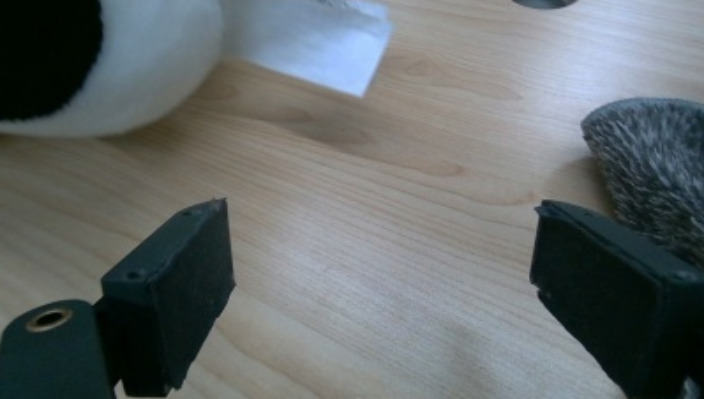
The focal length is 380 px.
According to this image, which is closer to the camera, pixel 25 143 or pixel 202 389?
pixel 202 389

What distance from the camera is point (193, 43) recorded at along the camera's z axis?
0.529 feet

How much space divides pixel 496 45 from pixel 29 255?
0.870 ft

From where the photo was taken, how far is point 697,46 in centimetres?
20.9

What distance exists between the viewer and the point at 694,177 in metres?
0.131

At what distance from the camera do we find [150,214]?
18.0cm

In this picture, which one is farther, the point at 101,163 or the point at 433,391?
the point at 101,163

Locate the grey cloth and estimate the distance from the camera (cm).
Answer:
(666, 161), 13.7 cm

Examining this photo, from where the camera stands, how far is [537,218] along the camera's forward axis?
0.164m

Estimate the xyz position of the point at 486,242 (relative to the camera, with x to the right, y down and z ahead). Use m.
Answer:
(0.056, 0.018, 0.160)

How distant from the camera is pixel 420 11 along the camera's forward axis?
0.246 meters

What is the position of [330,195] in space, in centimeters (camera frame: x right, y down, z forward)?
(-1.0, -0.2, 17.8)

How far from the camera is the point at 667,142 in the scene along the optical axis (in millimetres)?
142

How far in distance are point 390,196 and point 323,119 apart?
6.0 cm

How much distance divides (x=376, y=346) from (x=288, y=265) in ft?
0.160

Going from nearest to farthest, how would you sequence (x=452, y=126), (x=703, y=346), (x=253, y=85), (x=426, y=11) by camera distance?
(x=703, y=346), (x=452, y=126), (x=253, y=85), (x=426, y=11)

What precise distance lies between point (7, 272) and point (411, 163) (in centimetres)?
19.0

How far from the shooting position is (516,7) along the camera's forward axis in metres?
0.240
